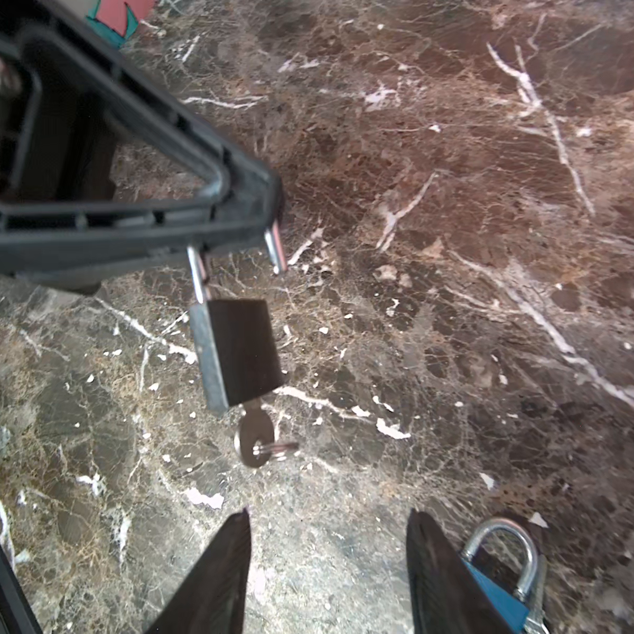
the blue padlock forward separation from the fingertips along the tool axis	3.2 cm.
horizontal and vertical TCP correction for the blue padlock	Right: 8.9 cm and down: 9.6 cm.
